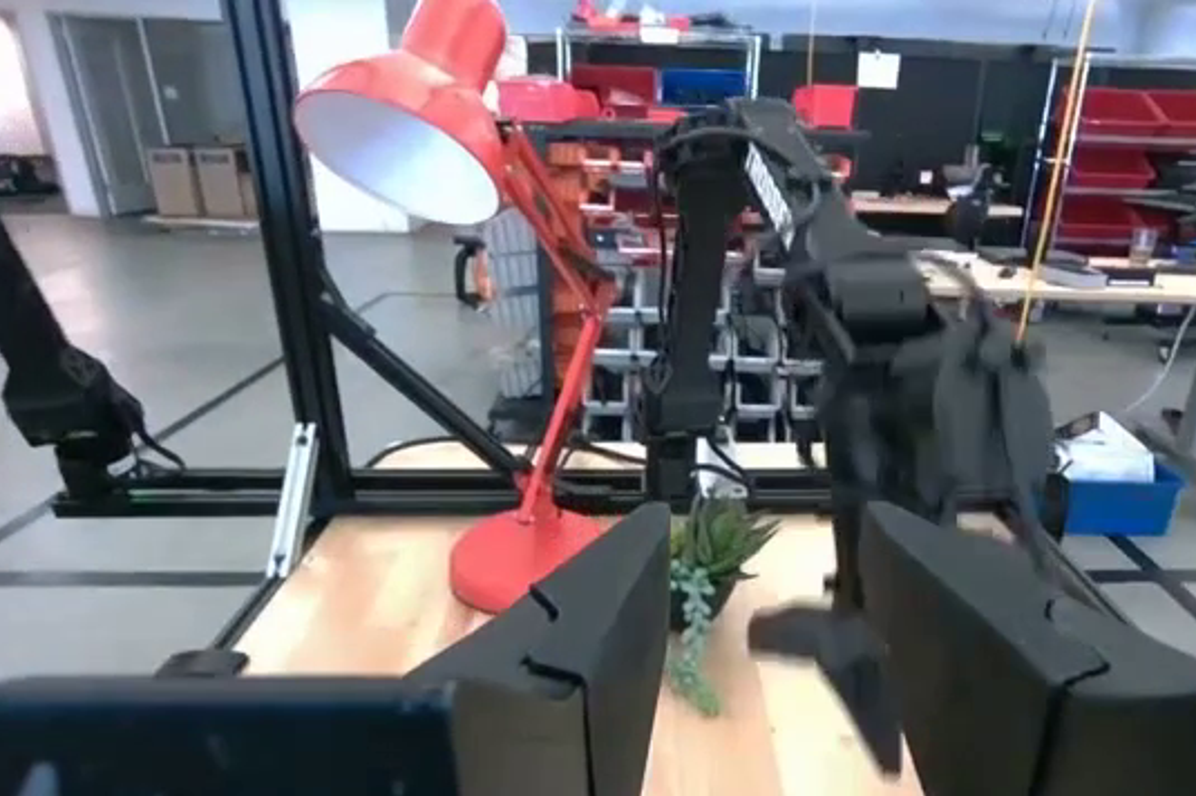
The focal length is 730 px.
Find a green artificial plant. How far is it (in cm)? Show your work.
Pixel: (720, 537)
Endpoints: (673, 689), (734, 500)
Apparent size = sqrt((734 - 673)^2 + (689 - 500)^2) = 199 px
True size: about 15.1 cm
Distance from the camera = focal length * true size / apparent size = 730 * 15.1 / 199 = 55.4 cm
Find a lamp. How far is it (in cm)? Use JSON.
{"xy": [399, 126], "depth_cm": 41.4}
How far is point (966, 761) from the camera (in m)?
0.074
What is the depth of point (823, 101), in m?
2.260
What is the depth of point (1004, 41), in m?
4.778
